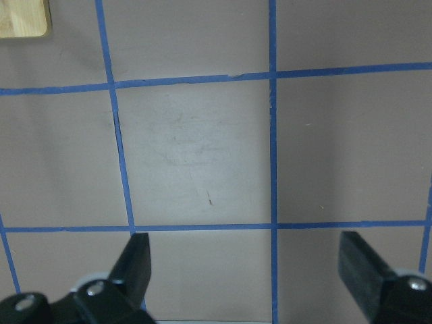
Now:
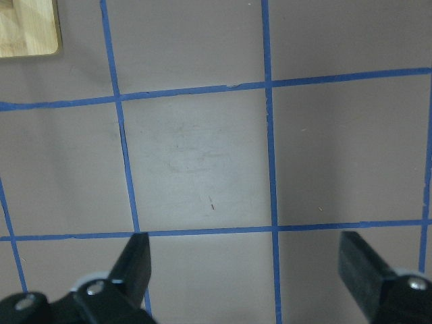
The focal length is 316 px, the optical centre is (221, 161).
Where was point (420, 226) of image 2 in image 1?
[423, 227]
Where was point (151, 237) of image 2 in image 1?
[146, 232]
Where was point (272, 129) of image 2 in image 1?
[275, 123]
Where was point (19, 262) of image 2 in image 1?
[8, 254]
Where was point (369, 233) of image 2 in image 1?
[370, 233]
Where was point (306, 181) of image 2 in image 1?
[308, 178]
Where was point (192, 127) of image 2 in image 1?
[191, 118]
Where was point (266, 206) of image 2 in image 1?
[266, 203]
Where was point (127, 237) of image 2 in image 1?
[124, 233]
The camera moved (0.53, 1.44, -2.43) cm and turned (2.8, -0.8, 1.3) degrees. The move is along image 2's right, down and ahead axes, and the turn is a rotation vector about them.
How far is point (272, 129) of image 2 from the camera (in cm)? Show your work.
Same point in image 1: (275, 123)
Lens distortion: small
Without the rotation = (275, 123) rotated by (-2.8, 0.8, -1.3) degrees = (279, 137)
Disparity in y = 137 − 129 = 8 px, too small to triangulate
Depth by eye ≈ 49.3 cm
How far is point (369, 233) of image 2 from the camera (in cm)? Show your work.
Same point in image 1: (370, 233)
Lens distortion: small
Without the rotation = (370, 233) rotated by (-2.8, 0.8, -1.3) degrees = (379, 246)
Disparity in y = 246 − 233 = 13 px
Pixels from centre = 246 − 161 = 85 px
Depth = (focal length × move down − pixels from centre × move ahead) ÷ disparity = (316 × 1.44 − 85 × (-2.43)) ÷ 13 = (455.04 − (-206.55)) ÷ 13 = 661.59 ÷ 13 = 50.9 cm
